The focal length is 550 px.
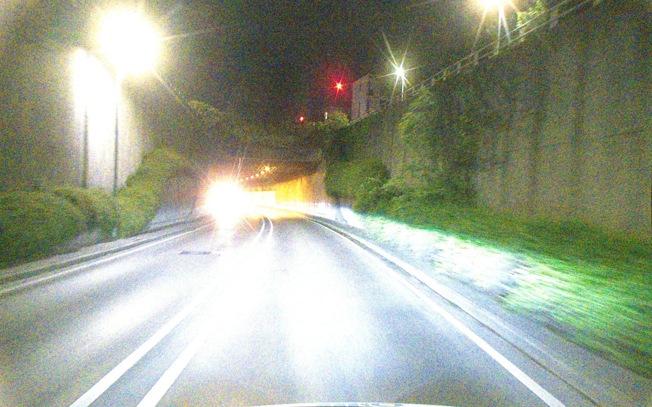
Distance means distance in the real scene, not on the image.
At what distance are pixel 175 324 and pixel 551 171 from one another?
686 cm

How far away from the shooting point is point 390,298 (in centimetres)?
857

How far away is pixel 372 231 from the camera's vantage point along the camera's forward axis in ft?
67.3

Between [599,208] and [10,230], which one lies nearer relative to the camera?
[599,208]

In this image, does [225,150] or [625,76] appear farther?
[225,150]

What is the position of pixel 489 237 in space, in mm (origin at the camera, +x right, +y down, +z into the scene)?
(2550, 573, 8833)

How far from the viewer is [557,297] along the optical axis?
6.20m

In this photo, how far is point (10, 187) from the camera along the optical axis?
12385mm

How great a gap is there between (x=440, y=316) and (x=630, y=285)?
2.67 m

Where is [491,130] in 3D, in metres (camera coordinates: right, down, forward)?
(3.75, -1.55, 12.80)

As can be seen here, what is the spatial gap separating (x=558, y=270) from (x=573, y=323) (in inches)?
34.0

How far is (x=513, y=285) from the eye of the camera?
8.02 m

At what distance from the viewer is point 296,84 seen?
53.5 metres

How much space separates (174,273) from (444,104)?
1021 centimetres

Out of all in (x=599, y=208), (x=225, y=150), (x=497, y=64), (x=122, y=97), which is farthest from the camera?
(x=225, y=150)

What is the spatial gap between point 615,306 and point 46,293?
299 inches

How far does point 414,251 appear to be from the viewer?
13808 mm

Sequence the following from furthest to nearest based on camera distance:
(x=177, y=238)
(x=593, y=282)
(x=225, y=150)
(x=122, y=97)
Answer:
(x=225, y=150) > (x=122, y=97) > (x=177, y=238) > (x=593, y=282)

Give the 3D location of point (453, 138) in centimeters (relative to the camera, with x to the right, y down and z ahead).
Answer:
(353, -170, 1582)

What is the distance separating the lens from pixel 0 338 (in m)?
5.57

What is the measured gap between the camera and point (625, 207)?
7.40 meters

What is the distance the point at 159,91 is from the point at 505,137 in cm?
2020
